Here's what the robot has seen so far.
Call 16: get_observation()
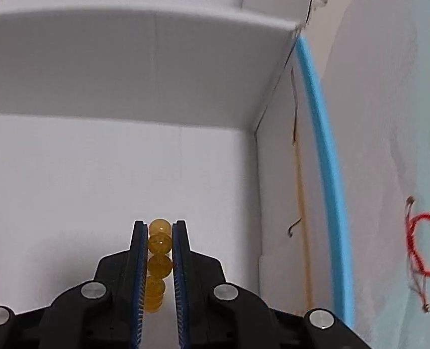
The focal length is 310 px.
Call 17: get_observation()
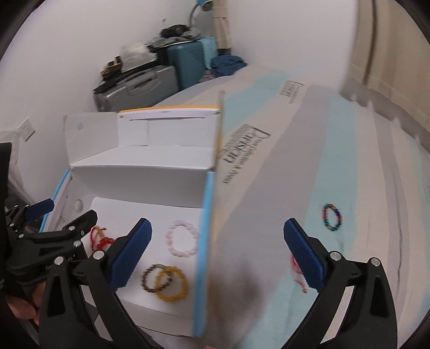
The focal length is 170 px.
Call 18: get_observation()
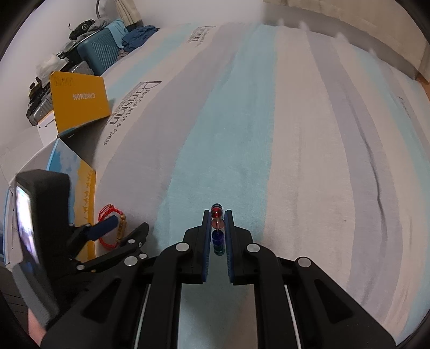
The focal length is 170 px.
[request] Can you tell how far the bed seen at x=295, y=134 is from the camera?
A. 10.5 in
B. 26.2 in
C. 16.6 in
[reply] A
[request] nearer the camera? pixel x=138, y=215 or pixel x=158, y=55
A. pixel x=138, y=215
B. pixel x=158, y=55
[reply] A
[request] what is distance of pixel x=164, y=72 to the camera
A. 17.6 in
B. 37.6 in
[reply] A
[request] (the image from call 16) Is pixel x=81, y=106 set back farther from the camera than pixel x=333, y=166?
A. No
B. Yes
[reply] B
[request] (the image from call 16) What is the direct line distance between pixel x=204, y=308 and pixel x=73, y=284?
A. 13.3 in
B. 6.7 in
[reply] B
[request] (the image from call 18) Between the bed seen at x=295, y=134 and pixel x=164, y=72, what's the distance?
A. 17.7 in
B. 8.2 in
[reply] A
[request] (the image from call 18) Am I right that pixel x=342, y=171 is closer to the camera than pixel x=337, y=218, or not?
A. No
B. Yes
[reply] A
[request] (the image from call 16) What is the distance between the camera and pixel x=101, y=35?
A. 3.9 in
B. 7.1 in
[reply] B
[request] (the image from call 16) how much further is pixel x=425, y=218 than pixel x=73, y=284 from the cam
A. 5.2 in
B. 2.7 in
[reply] B
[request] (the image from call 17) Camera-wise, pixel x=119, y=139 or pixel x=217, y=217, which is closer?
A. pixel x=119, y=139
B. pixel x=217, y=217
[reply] B
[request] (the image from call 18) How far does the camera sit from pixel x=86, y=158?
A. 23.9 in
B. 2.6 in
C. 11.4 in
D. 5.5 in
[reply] C
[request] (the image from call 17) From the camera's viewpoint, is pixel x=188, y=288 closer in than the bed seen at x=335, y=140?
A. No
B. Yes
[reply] B
